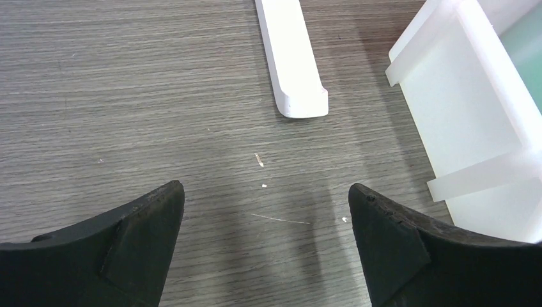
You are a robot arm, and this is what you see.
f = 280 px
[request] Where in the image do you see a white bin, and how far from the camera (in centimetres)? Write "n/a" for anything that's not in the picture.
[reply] (466, 109), 15.5 cm
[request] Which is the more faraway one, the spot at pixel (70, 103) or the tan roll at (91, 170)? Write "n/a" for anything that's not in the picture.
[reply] n/a
